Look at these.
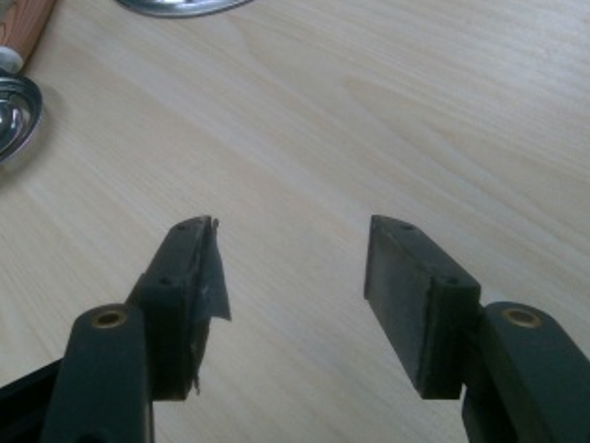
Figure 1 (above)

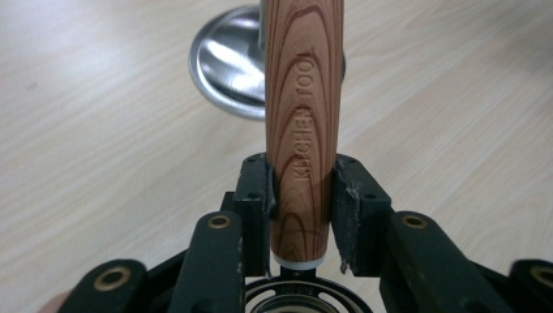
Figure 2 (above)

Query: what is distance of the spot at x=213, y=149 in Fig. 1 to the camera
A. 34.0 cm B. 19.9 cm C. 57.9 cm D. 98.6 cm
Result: B.
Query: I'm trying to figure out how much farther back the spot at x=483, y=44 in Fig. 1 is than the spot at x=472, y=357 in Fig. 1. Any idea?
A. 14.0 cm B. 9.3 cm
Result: A.
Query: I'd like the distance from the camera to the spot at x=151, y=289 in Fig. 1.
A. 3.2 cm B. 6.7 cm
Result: B.
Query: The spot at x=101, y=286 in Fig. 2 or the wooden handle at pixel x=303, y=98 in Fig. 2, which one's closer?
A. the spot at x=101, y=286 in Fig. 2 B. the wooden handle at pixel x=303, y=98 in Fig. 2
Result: A.
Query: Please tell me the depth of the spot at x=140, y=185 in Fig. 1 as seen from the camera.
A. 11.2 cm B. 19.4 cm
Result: B.
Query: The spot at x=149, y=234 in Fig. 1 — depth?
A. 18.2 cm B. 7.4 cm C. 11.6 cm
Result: A.
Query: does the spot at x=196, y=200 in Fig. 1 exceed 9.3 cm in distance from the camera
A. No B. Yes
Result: B.
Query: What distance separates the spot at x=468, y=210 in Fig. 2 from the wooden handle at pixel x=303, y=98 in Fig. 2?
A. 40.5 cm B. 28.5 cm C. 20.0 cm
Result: C.
